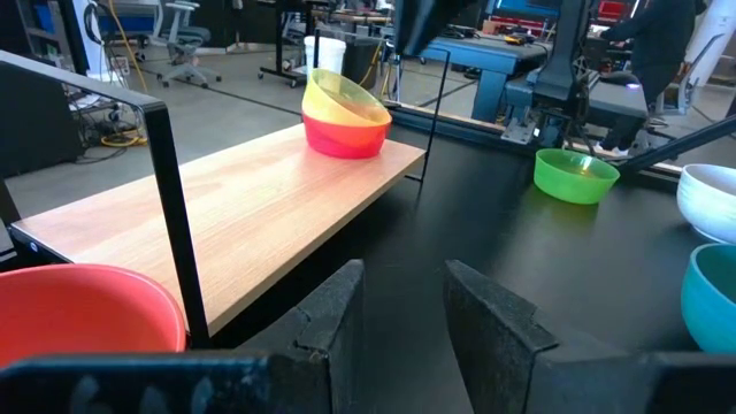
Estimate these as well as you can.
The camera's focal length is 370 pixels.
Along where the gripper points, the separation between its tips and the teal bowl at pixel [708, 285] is 139 millimeters.
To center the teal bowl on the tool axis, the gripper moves 236 millimeters to the right and 89 millimeters down.
